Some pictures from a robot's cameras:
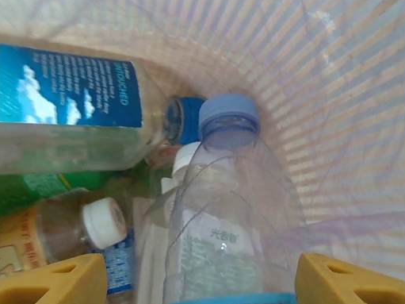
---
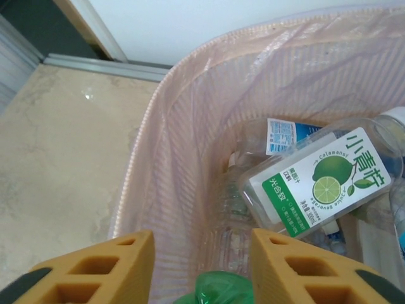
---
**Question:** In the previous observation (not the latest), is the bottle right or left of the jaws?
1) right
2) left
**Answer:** 2

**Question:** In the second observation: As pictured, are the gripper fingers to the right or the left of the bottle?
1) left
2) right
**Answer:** 1

